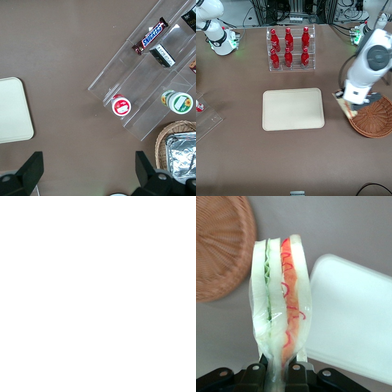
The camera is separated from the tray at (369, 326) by forty-six centimetres.
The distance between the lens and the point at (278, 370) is twelve centimetres.
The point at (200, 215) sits thirty-nine centimetres from the camera.
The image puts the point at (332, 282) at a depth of forty-three centimetres.
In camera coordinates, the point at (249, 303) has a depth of forty-five centimetres.
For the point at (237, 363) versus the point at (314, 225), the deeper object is the point at (237, 363).
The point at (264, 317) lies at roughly thirteen centimetres from the camera.
